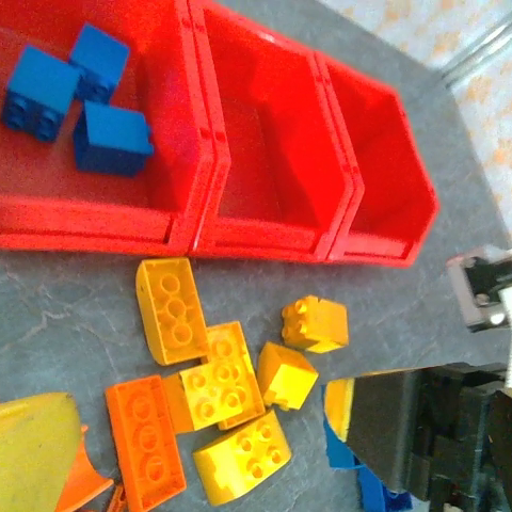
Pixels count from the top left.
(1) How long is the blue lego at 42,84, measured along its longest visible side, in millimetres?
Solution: ~49 mm.
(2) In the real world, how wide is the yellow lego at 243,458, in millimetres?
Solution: ~33 mm.
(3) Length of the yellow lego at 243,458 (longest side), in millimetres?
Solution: ~57 mm.
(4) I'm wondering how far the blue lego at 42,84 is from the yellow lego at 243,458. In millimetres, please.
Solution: ~251 mm.
